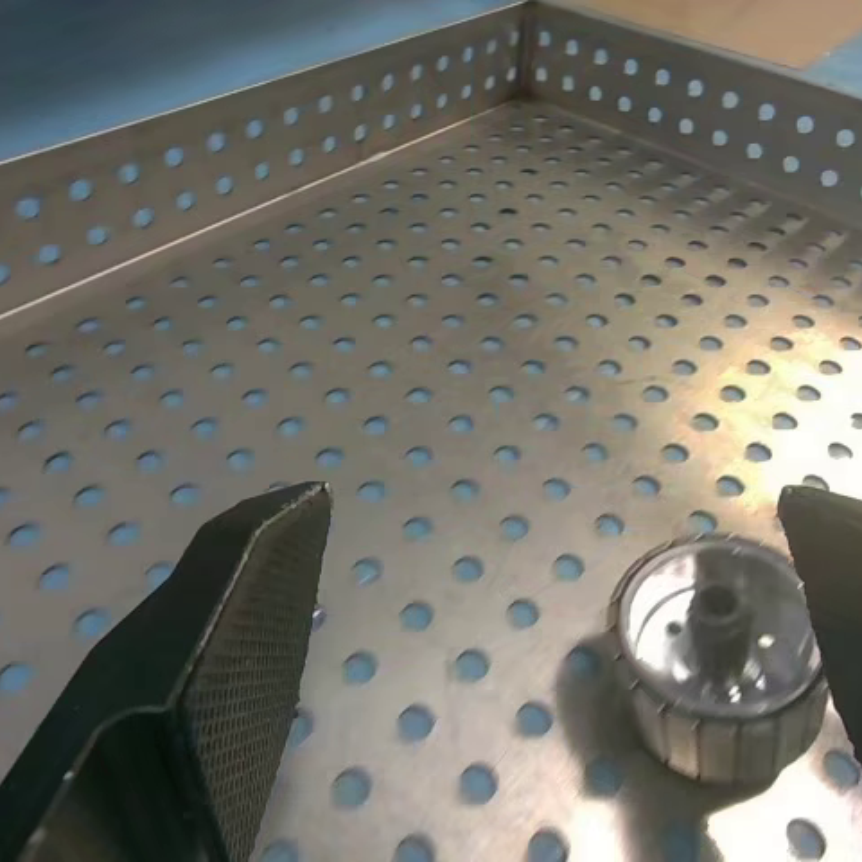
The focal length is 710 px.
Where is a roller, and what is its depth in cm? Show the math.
Pixel: (722, 656)
Edges: (684, 538), (755, 782)
Size in the image = √((755 − 684)² + (782 − 538)²) = 254 px
Actual size ≈ 4.3 cm
Distance from the camera = focal length × actual size / size in the image = 710 × 4.3 / 254 = 12.0 cm
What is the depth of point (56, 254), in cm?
20.7
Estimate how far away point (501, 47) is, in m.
0.295
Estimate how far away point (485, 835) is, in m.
0.115
